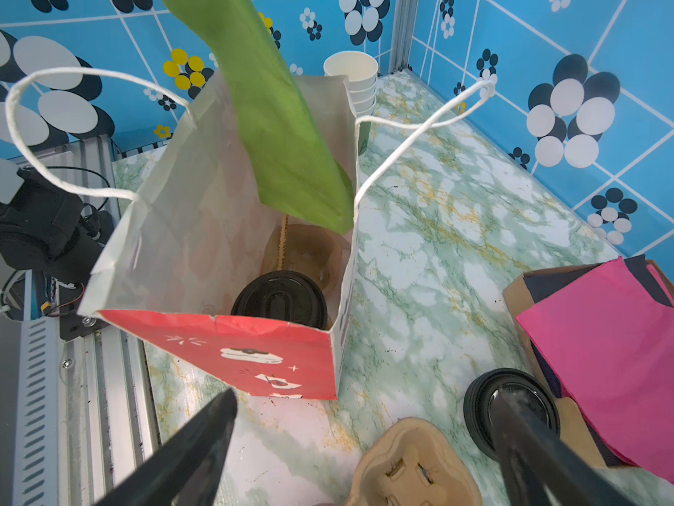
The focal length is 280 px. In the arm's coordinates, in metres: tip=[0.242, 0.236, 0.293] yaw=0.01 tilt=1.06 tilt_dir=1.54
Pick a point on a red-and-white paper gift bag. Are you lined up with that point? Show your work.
Red-and-white paper gift bag: at (241, 355)
Spot straight below the gripper: (340, 437)
Offset right in the picture: about -0.067 m
Offset up in the picture: about 0.035 m
Picture right, in the arm's axes = (cos(yaw), sin(yaw)) = (cos(0.01), sin(0.01)) = (1.000, 0.010)
Picture up, in the arm's axes = (-sin(yaw), cos(yaw)) = (-0.010, 1.000)
Move = offset right * picture right + offset up * picture up = -0.067 * (1.000, 0.010) + 0.035 * (-0.010, 1.000) = (-0.067, 0.034) m
Target = tip + move = (0.242, 0.236) + (-0.067, 0.034) = (0.175, 0.270) m
Length of the move = sqrt((-0.067)^2 + 0.034^2) = 0.075 m
Lined up (within 0.02 m)? 0.075 >= 0.02, so no
